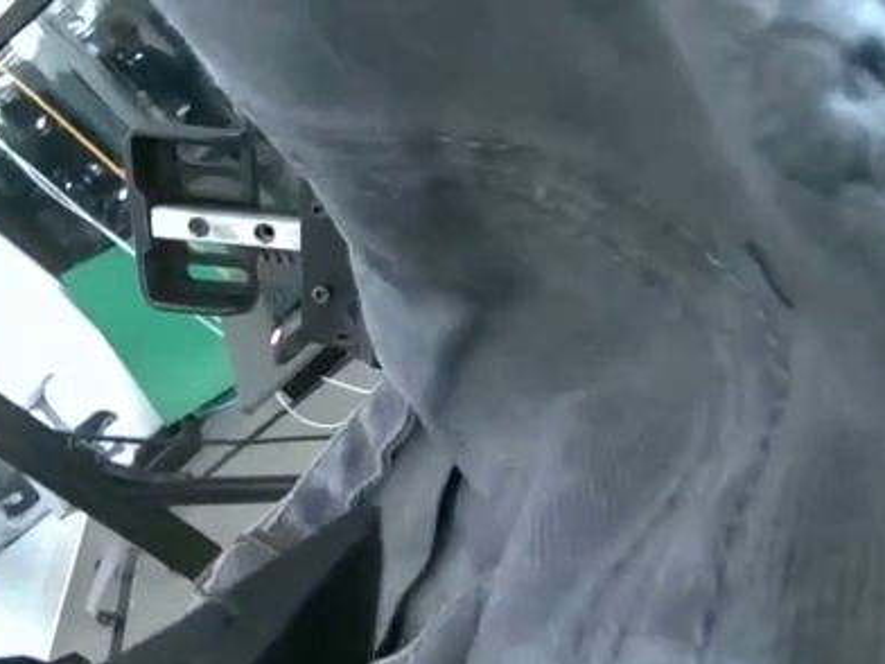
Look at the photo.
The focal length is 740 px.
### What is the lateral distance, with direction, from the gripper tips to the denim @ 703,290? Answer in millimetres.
right: 13

